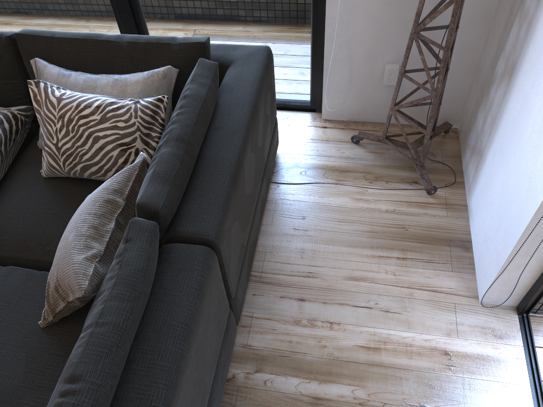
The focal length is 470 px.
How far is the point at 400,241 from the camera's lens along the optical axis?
77.4 inches

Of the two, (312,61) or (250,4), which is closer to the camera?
(250,4)

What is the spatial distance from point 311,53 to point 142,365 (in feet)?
5.56

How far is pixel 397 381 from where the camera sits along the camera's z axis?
1.61 meters

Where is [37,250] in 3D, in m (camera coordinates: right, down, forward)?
(-0.79, 0.14, 1.60)

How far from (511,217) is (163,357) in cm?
116

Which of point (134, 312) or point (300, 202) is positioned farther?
point (300, 202)

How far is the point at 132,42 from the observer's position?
177 cm

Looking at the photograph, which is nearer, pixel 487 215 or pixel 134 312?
pixel 134 312

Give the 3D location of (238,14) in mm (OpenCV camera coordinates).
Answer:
(-151, -911, 2177)

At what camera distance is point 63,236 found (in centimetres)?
136

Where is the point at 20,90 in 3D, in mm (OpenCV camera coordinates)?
(-1043, -501, 1957)

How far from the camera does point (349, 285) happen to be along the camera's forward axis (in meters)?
1.85

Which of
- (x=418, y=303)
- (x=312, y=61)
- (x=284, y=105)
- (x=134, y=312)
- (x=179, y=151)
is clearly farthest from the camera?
(x=284, y=105)

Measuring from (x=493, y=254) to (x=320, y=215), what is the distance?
0.72 meters

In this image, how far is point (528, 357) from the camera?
1634 mm

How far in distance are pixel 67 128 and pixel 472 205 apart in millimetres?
1614

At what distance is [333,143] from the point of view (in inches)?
92.6

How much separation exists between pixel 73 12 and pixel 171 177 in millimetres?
1483

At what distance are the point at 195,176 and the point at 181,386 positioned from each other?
63cm

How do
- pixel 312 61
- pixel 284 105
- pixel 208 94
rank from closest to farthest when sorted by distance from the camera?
1. pixel 208 94
2. pixel 312 61
3. pixel 284 105

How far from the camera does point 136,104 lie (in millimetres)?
1603

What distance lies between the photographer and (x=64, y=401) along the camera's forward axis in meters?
0.95
